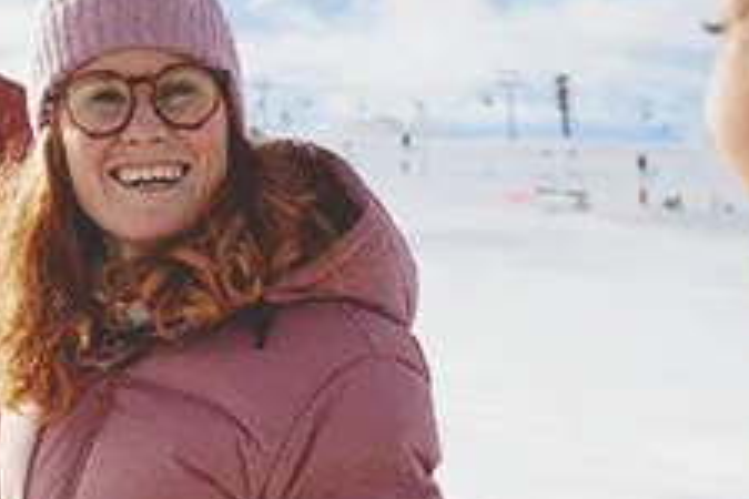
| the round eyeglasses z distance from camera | 143 cm |
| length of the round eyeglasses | 15 cm |
